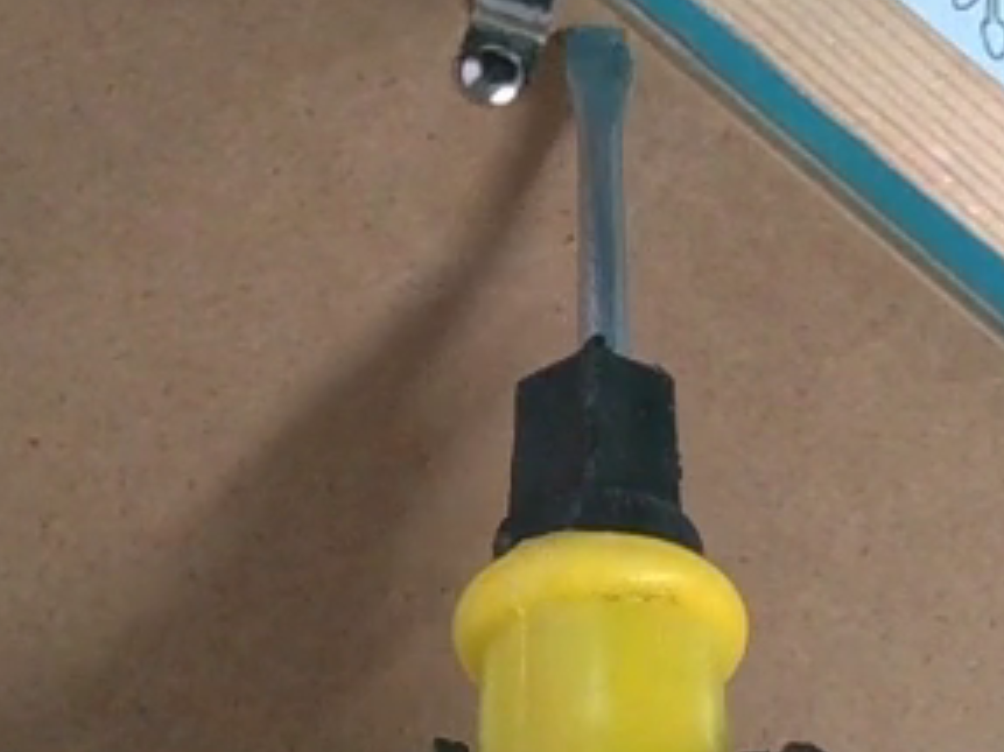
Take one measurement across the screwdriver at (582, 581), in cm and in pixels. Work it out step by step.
Actual span ≈ 1.6 cm
Edge pixels: (473, 583), (725, 579)
Span in pixels = √((725 - 473)² + (583 - 579)²) = 252 px
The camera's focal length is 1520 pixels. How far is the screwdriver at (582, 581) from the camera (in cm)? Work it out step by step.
Distance from the camera = focal length × actual span / span in pixels = 1520 × 1.6 / 252 = 9.7 cm
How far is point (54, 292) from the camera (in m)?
0.138
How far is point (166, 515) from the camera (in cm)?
13.5
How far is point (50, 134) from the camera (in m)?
0.142
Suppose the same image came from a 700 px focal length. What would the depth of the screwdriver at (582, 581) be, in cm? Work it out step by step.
Distance from the camera = focal length × actual span / span in pixels = 700 × 1.6 / 252 = 4.4 cm
